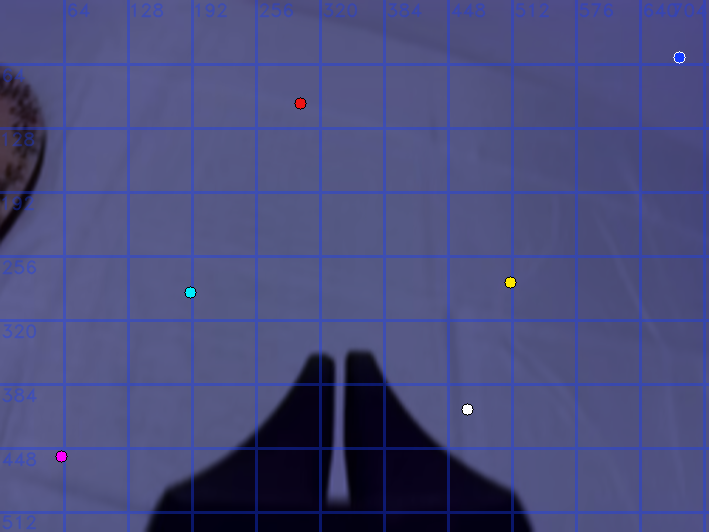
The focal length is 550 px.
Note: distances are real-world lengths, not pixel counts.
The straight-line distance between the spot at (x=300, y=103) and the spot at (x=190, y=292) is 22.1 centimetres.
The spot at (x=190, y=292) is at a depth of 31.1 centimetres.
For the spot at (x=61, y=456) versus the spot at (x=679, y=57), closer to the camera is the spot at (x=61, y=456).
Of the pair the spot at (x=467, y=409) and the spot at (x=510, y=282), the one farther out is the spot at (x=510, y=282).
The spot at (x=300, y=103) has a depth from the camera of 46.1 centimetres.
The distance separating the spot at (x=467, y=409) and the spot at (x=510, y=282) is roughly 11.5 centimetres.
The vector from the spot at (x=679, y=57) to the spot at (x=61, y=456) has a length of 73.9 centimetres.
